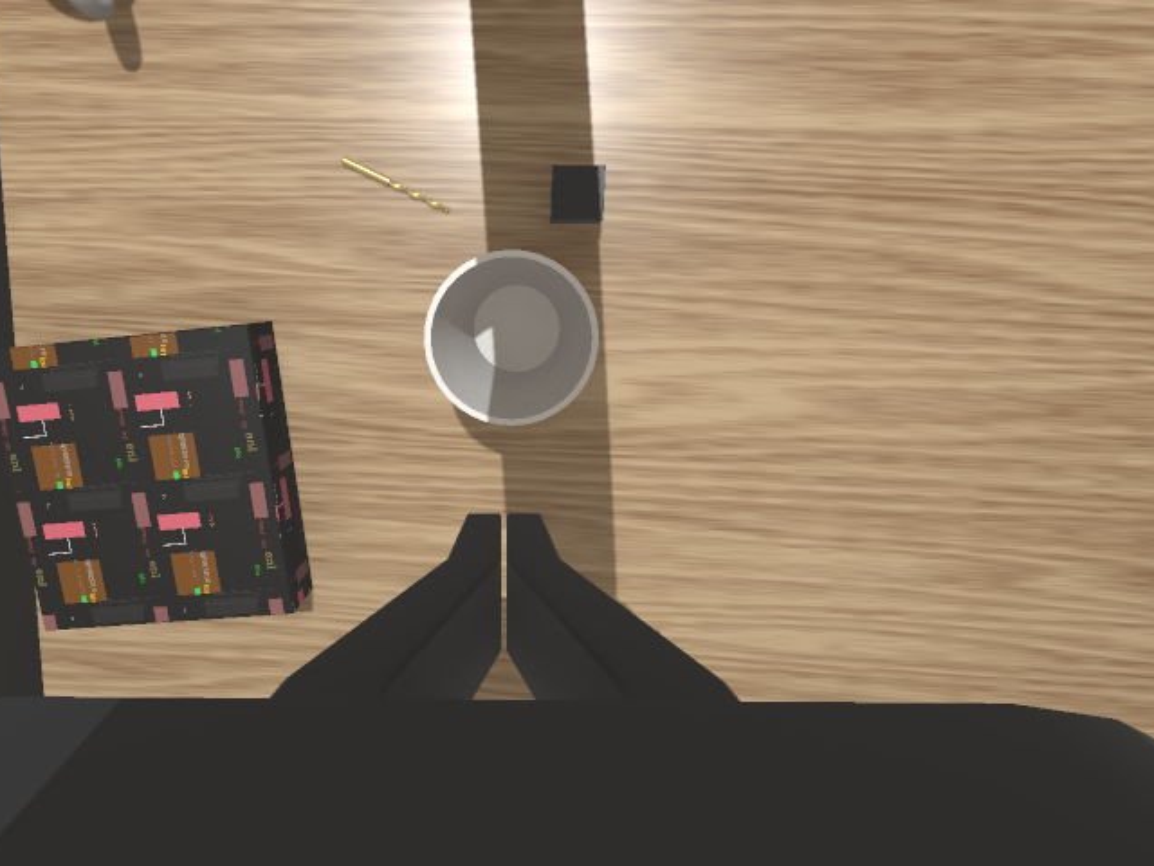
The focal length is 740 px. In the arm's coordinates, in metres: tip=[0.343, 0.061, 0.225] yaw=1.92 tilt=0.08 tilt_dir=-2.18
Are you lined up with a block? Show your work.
Block: at (577, 193)
Going straight down, the gripper lands at: (528, 365)
Offset right in the image ≈ 0.025 m
Offset up in the image ≈ 0.092 m
Image right, in the arm's axes = (cos(yaw), sin(yaw)) = (cos(1.92), sin(1.92)) = (-0.342, 0.940)
Image up, in the arm's axes = (-sin(yaw), cos(yaw)) = (-0.940, -0.342)
Move = offset right × image right + offset up × image up = 0.025 × (-0.342, 0.940) + 0.092 × (-0.940, -0.342) = (-0.095, -0.008) m
Target = tip + move = (0.343, 0.061) + (-0.095, -0.008) = (0.248, 0.053) m
Distance to move = √((-0.095)² + (-0.008)²) = 0.095 m
Lined up (within 0.02 m)? 0.095 ≥ 0.02, so no
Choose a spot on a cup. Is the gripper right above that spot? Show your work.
Cup: at (511, 338)
Going straight down, the gripper lands at: (528, 365)
Offset right in the image ≈ -0.010 m
Offset up in the image ≈ 0.015 m
Image right, in the arm's axes = (cos(yaw), sin(yaw)) = (cos(1.92), sin(1.92)) = (-0.342, 0.940)
Image up, in the arm's axes = (-sin(yaw), cos(yaw)) = (-0.940, -0.342)
Move = offset right × image right + offset up × image up = -0.010 × (-0.342, 0.940) + 0.015 × (-0.940, -0.342) = (-0.011, -0.015) m
Target = tip + move = (0.343, 0.061) + (-0.011, -0.015) = (0.332, 0.046) m
Distance to move = √((-0.011)² + (-0.015)²) = 0.019 m
Lined up (within 0.02 m)? 0.019 < 0.02, so yes
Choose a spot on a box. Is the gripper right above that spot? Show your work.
Box: at (154, 477)
Going straight down, the gripper lands at: (528, 365)
Offset right in the image ≈ -0.210 m
Offset up in the image ≈ -0.061 m
Image right, in the arm's axes = (cos(yaw), sin(yaw)) = (cos(1.92), sin(1.92)) = (-0.342, 0.940)
Image up, in the arm's axes = (-sin(yaw), cos(yaw)) = (-0.940, -0.342)
Move = offset right × image right + offset up × image up = -0.210 × (-0.342, 0.940) + (-0.061) × (-0.940, -0.342) = (0.129, -0.177) m
Target = tip + move = (0.343, 0.061) + (0.129, -0.177) = (0.472, -0.116) m
Distance to move = √(0.129² + (-0.177)²) = 0.219 m
Lined up (within 0.02 m)? 0.219 ≥ 0.02, so no
